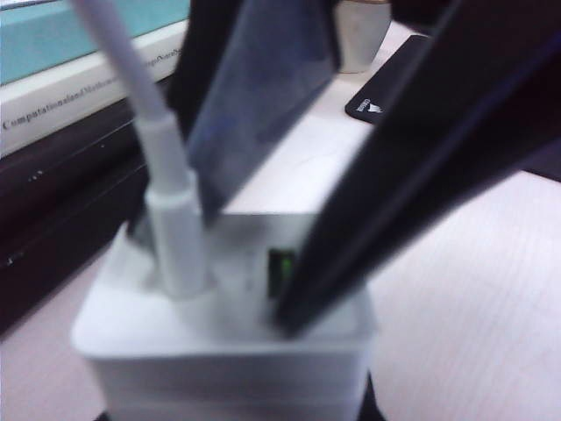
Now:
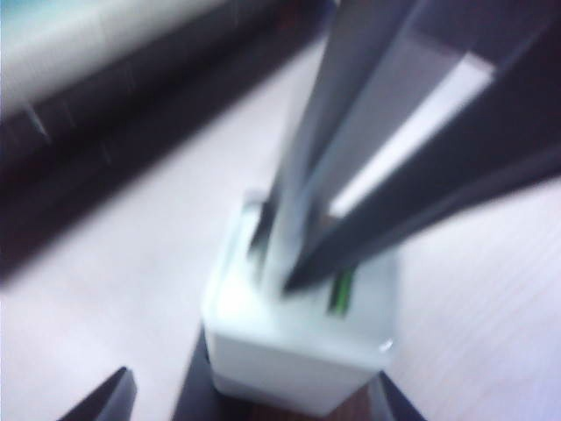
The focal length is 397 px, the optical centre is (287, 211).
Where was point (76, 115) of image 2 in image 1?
out of view
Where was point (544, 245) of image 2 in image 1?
[492, 271]
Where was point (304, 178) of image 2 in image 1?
moved
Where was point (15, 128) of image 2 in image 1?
out of view
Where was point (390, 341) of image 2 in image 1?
moved
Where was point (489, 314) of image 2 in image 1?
[465, 356]
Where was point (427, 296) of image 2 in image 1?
[397, 352]
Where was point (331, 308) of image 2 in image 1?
moved
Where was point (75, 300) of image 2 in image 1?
out of view
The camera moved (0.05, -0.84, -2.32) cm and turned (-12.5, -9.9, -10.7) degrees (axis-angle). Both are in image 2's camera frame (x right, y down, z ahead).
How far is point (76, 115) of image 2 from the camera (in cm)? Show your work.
In image 1: out of view, so can't triangulate
Depth by eye ≈ 17.9 cm
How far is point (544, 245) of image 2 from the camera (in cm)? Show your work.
In image 1: (492, 271)
Lens distortion: small
Corrected for the turn = (492, 271) rotated by (12.5, 9.9, 10.7) degrees = (574, 233)
Shift in x = 574 - 544 = 30 px
Pixels from centre = 574 - 287 = 287 px
Depth = (focal length × move right - pixels from centre × move ahead) / shift = (397 × 0.05 - 287 × (-2.32)) / 30 = (19.85 - (-665.84)) / 30 = 685.69 / 30 = 22.9 cm
